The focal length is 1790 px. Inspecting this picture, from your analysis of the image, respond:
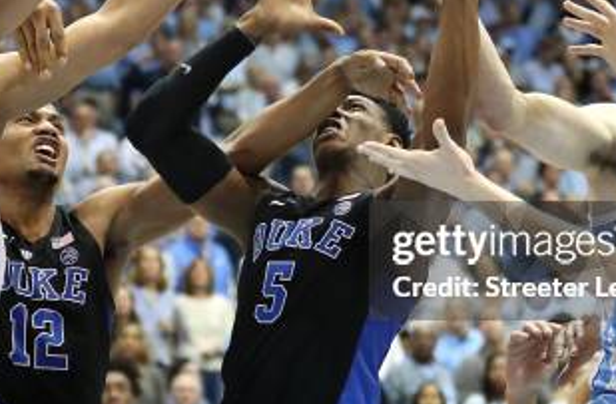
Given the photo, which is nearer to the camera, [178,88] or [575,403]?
[178,88]

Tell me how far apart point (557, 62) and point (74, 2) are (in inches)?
193

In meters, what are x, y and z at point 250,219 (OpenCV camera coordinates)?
(-0.19, 0.06, 5.78)

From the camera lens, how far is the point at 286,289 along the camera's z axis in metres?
5.41

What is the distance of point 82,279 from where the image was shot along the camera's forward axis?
564cm

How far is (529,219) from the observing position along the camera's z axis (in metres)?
4.62

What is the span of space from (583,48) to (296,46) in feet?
35.1

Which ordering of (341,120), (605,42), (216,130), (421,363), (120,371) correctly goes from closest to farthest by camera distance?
(605,42), (341,120), (120,371), (421,363), (216,130)

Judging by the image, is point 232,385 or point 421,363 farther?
point 421,363

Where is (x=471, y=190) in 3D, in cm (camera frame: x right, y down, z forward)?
(39, -3, 426)

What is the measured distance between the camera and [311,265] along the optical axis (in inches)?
213

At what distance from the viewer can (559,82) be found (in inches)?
660

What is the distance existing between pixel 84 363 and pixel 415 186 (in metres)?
1.16

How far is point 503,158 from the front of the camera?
14.5 meters

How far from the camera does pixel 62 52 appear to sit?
16.8 feet

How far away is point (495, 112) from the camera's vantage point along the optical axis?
5523 millimetres

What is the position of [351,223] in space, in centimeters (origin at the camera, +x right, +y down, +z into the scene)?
(13, 7, 549)

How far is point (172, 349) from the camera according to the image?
463 inches

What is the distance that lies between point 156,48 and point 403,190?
32.2ft

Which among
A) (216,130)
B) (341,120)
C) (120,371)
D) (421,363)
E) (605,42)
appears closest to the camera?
(605,42)

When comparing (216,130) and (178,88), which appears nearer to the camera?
(178,88)

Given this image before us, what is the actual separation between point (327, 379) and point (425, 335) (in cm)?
666

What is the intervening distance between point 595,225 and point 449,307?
6680 millimetres
